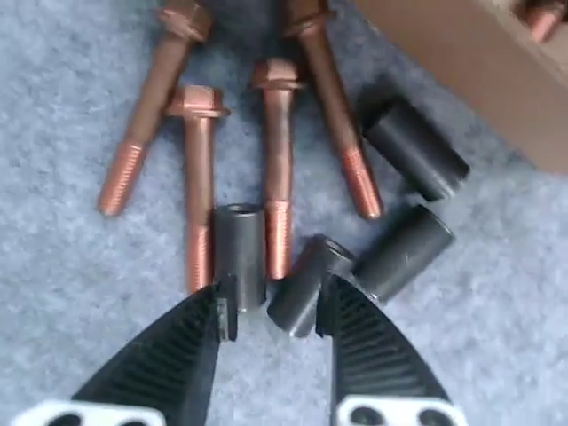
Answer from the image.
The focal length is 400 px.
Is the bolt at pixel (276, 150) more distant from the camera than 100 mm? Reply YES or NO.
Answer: YES.
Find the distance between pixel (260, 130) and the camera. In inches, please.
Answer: 5.6
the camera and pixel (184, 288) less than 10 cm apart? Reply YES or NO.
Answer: NO.
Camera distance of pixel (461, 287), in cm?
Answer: 15.6
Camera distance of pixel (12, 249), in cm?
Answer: 14.9
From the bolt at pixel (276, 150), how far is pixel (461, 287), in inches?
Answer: 3.5
